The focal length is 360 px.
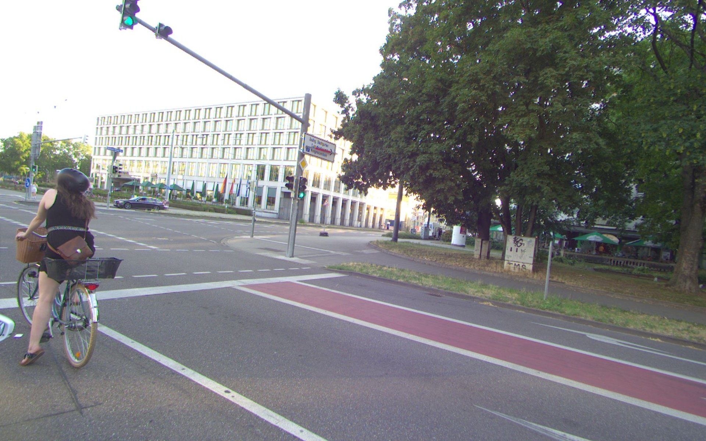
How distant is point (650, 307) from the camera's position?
11812 mm

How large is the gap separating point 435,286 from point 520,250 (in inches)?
264

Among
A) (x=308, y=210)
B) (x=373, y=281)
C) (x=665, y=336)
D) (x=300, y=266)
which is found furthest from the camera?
(x=308, y=210)

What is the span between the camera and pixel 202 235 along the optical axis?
62.4ft

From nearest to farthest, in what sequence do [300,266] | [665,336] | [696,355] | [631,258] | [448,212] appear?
[696,355] < [665,336] < [300,266] < [448,212] < [631,258]

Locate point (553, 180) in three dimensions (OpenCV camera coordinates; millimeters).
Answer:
(6939, -1662, 12679)

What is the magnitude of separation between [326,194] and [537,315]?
69204mm

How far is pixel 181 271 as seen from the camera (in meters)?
8.71

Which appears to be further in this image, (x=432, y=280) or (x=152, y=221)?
(x=152, y=221)

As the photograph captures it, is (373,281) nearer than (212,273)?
No

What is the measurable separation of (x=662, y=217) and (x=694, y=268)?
648 centimetres

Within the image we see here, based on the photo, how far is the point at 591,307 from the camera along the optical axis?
1049 centimetres

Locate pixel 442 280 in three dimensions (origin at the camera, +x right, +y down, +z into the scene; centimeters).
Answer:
(305, 166, 1257)

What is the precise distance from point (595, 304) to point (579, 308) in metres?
1.81

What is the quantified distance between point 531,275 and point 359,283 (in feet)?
28.2

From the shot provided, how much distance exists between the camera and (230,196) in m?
78.5

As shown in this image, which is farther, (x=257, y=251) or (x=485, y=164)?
(x=257, y=251)

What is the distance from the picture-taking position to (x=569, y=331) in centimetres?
753

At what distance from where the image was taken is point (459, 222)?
920 inches

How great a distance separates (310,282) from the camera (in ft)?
31.3

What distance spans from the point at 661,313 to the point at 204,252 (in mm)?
14965

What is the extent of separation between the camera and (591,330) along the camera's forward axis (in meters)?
7.99

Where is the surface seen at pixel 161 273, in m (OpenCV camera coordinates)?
(-4.29, 0.93, 8.08)
